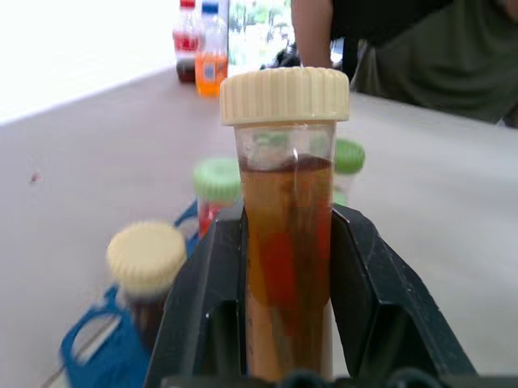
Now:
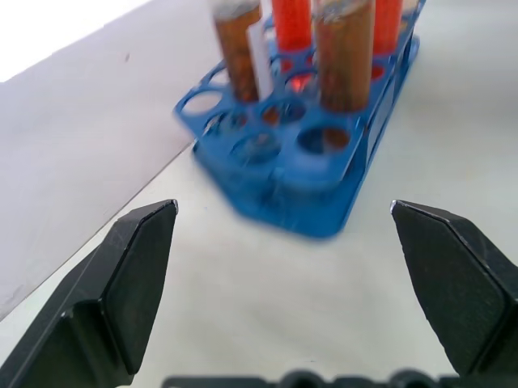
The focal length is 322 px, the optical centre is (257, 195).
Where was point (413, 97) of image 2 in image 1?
hidden
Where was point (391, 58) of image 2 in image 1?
hidden
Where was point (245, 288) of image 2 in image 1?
out of view
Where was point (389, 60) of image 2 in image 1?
hidden
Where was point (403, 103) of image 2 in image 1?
hidden
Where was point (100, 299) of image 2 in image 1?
on the gripper
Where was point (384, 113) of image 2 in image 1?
hidden
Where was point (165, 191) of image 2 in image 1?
out of view
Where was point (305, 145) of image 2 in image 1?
out of view
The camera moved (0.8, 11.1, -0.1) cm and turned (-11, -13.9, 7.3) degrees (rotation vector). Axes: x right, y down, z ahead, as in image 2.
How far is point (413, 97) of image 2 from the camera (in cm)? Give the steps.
In image 1: hidden, so can't triangulate
Depth by eye: about 24.9 cm
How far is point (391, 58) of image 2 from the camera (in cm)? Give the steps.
In image 1: hidden, so can't triangulate
Depth by eye: about 20.7 cm
